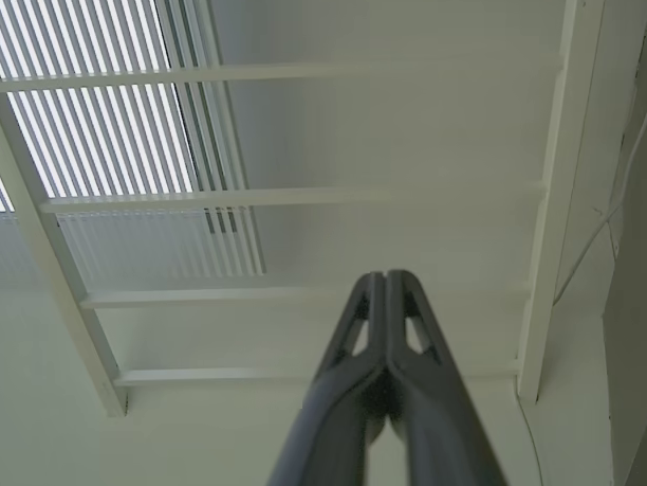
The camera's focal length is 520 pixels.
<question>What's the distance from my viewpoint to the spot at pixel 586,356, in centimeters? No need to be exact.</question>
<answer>Roughly 100cm from the viewpoint.</answer>
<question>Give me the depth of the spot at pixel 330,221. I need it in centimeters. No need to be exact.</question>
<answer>Roughly 109cm from the viewpoint.</answer>
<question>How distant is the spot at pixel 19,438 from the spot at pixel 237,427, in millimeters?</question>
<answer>Around 473mm.</answer>
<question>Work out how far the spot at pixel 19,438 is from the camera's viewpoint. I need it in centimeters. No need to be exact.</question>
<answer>Approximately 113cm.</answer>
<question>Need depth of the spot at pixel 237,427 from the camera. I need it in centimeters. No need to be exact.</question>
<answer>About 107cm.</answer>
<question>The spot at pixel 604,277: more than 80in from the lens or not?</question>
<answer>no</answer>
